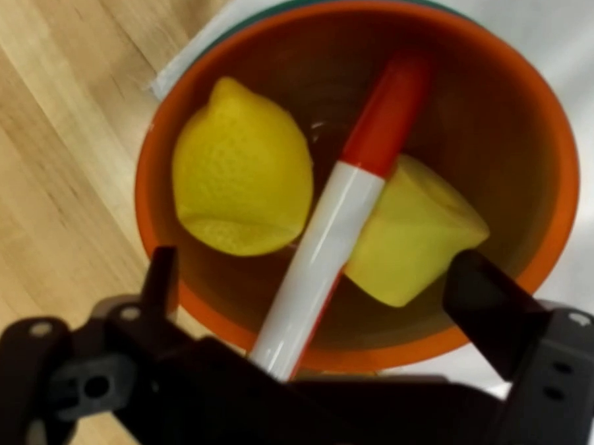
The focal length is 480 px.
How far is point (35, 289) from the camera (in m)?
0.274
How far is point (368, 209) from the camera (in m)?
0.158
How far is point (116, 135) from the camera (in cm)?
21.7
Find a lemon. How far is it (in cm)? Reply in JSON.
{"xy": [424, 224], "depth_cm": 15.7}
